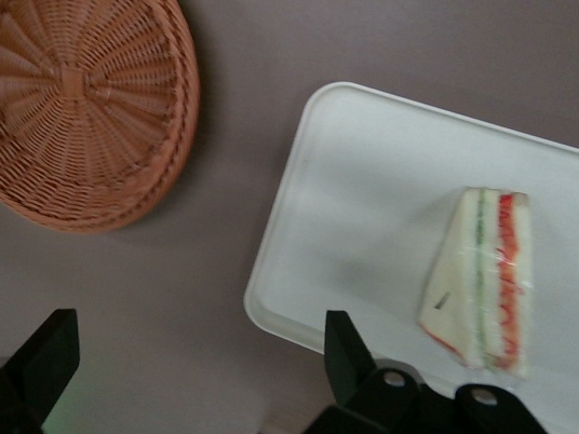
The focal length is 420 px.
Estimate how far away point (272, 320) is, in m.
0.44
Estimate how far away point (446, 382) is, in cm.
40.9
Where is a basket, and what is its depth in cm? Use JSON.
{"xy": [66, 78], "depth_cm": 42.6}
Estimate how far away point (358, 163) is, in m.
0.38
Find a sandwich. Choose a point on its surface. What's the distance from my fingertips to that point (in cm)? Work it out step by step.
Where the fingertips would meet: at (205, 314), depth: about 16.3 cm
Sandwich: at (484, 277), depth: about 31.7 cm
Ahead = object depth - fingertip depth = 31.7 - 16.3 = 15.4 cm
Right of the fingertips: about 20.1 cm
Down from the fingertips: about 2.2 cm
Straight-line distance = sqrt(ahead^2 + right^2 + down^2) = sqrt(15.4^2 + 20.1^2 + 2.2^2) = 25.4 cm
